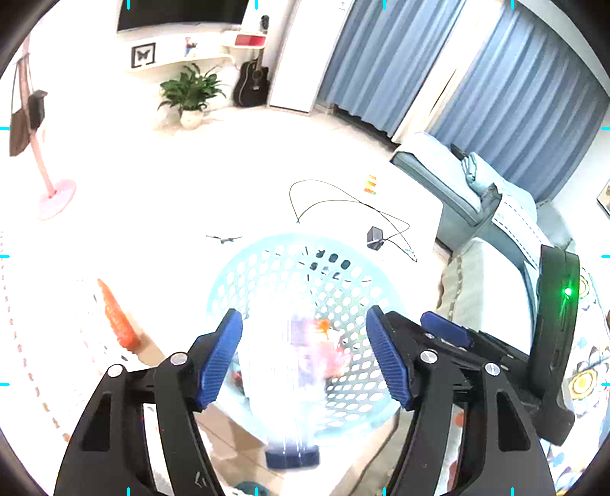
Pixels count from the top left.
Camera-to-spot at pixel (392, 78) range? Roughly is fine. 1653 mm.
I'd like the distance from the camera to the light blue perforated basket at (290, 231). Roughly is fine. 288 mm.
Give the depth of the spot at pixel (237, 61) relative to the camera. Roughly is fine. 1500 mm.
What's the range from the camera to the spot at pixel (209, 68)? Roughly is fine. 1344 mm.
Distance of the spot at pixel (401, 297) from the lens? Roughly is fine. 286 mm.
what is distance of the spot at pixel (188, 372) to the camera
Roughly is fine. 67 mm.
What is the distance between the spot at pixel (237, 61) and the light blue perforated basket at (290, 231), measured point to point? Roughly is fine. 2133 mm.
